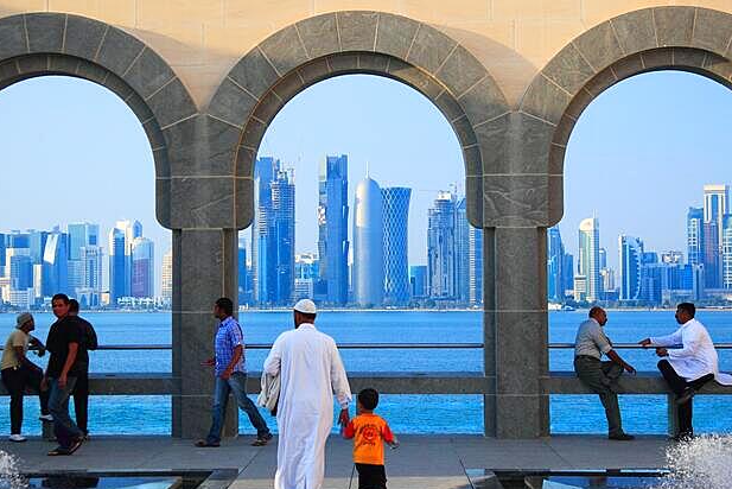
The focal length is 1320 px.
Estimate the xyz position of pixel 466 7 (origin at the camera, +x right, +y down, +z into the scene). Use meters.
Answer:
(1.24, -2.90, 16.11)

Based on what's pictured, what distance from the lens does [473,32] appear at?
1609 centimetres

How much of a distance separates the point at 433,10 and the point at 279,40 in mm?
1931

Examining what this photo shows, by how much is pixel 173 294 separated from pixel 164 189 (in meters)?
1.33

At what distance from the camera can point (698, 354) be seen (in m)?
15.7

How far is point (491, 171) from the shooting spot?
52.5 feet

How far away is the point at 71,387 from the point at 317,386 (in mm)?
4739

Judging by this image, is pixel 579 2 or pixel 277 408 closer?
pixel 277 408

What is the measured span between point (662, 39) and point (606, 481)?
582 centimetres

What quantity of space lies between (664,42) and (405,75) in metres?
3.16

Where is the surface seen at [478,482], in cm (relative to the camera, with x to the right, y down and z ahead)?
(109, 229, 1278)

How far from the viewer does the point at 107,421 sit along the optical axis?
57.0 m

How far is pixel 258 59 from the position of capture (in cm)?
1593

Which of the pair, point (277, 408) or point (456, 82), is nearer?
point (277, 408)

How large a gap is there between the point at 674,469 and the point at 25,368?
7592 millimetres

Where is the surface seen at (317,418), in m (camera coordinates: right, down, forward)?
(-0.42, 1.49, 11.35)

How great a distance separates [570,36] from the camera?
16.1 meters

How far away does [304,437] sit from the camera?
1132 cm

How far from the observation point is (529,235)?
16008 mm

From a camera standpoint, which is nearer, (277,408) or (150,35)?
(277,408)

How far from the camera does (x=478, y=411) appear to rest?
69602 millimetres
